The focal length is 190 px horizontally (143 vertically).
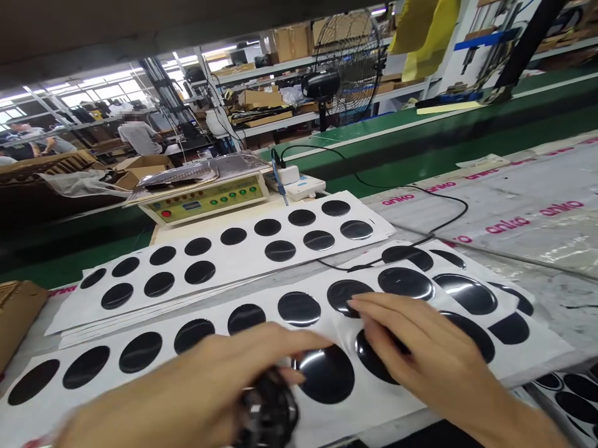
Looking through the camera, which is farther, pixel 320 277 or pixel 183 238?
pixel 183 238

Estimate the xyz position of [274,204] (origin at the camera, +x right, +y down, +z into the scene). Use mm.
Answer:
(-55, -56, 411)

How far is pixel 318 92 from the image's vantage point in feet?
3.553

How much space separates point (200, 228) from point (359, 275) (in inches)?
12.11

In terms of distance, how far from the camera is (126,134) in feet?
7.351

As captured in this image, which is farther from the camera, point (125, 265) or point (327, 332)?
point (125, 265)

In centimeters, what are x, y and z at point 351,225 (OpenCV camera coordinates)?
(8.6, 0.3, 34.8)

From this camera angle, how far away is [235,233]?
34.1 centimetres

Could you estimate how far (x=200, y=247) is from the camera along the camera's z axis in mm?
322

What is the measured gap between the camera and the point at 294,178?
1.468ft

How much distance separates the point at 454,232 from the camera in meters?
0.341

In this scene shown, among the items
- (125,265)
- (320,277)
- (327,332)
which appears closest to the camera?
(327,332)

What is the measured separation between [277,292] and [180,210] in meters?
0.304

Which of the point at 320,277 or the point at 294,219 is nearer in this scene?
the point at 320,277

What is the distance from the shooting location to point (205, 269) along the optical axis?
288 millimetres

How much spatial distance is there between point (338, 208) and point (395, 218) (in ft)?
0.324

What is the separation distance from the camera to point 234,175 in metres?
0.376

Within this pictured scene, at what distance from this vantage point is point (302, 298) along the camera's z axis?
0.798ft

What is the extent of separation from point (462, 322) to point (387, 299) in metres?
0.103

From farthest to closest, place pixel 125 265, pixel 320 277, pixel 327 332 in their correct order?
pixel 125 265 > pixel 320 277 > pixel 327 332

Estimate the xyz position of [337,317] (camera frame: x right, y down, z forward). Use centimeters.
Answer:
(4.2, 14.1, 23.1)

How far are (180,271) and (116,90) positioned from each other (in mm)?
8422

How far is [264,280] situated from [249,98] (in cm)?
201.8
